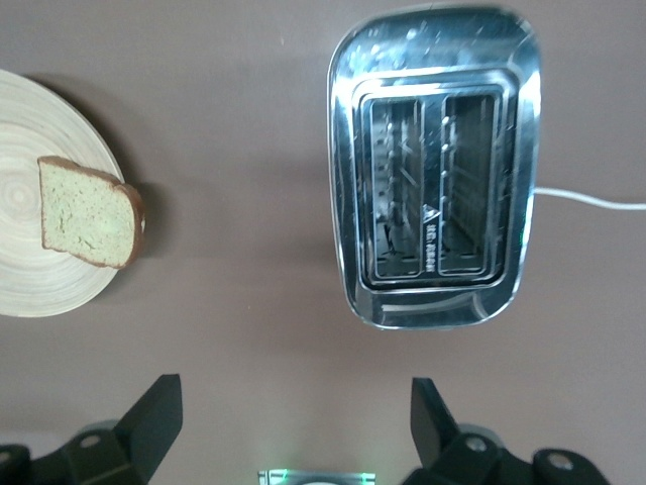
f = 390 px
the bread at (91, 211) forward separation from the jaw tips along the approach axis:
31 centimeters
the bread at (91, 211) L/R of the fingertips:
left
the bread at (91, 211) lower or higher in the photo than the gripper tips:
higher
